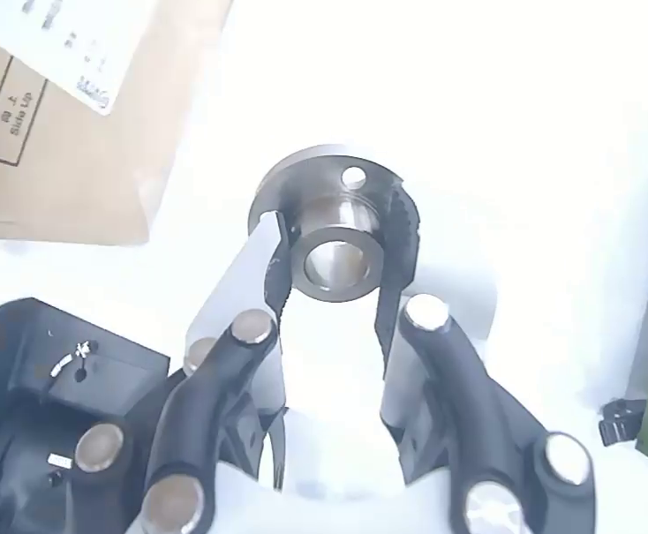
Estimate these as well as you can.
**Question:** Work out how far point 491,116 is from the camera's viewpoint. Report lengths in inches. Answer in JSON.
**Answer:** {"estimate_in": 9.1}

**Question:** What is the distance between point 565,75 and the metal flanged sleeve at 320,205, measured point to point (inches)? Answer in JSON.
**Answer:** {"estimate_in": 7.8}

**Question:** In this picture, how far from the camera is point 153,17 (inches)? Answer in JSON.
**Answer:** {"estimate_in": 7.0}

